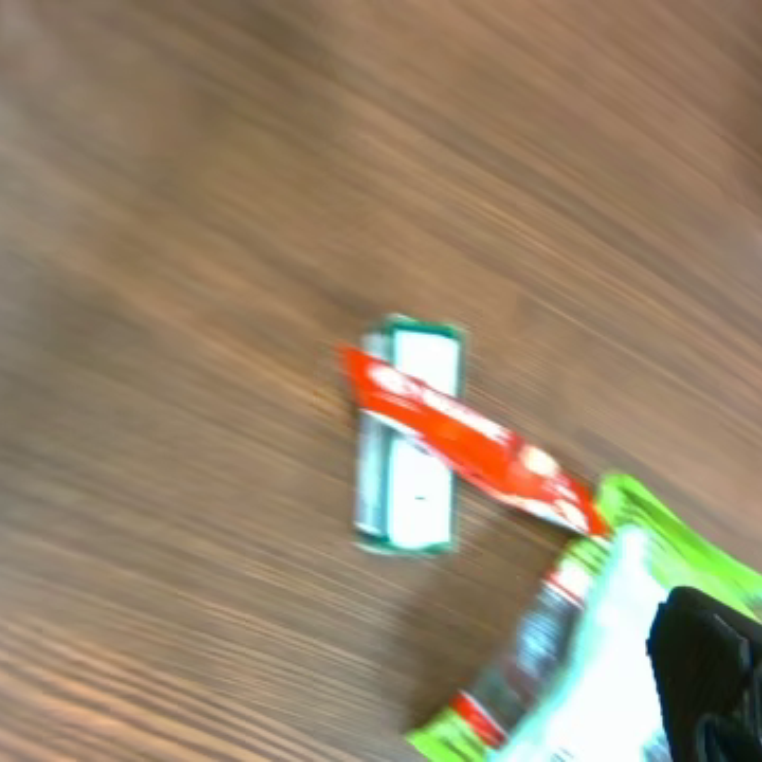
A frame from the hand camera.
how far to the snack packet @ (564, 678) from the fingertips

225 millimetres

